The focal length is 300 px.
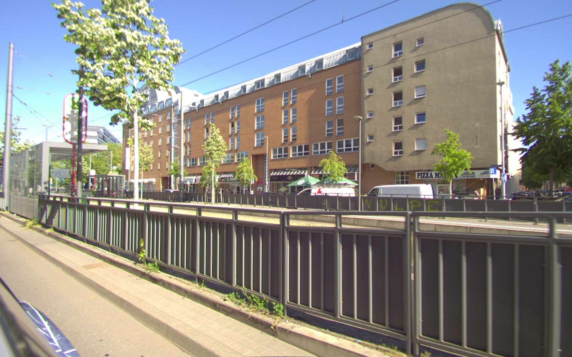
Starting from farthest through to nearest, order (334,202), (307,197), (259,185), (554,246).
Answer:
(259,185)
(307,197)
(334,202)
(554,246)

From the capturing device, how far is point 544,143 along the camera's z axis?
29.4m

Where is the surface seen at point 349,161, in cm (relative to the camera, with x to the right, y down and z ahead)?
(854, -194, 3729)

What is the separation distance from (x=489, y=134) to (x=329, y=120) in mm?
18021

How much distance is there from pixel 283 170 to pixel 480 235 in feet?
122

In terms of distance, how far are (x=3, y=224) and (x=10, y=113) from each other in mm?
9950

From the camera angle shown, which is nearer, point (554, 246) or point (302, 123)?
point (554, 246)

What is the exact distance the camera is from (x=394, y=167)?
32.9m

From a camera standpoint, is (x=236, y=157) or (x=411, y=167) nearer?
(x=411, y=167)

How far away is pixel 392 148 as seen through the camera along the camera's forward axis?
3315cm

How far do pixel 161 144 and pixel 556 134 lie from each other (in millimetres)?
69339

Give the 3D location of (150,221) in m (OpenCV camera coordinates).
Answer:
(-5.91, 1.91, 13.40)

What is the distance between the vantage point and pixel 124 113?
6.38 m

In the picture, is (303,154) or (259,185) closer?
(303,154)

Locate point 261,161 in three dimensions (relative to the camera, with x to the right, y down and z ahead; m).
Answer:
(-3.38, -2.67, 49.60)

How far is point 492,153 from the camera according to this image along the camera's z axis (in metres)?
27.1

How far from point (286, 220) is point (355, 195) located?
5618 mm

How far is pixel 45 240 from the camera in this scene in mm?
7556

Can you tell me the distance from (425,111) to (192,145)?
148 ft

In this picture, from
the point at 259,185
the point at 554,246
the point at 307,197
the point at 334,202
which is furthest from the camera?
the point at 259,185

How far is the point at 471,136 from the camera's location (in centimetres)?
2822

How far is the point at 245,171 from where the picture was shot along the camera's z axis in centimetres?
3995

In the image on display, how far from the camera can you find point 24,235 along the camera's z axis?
8566 millimetres
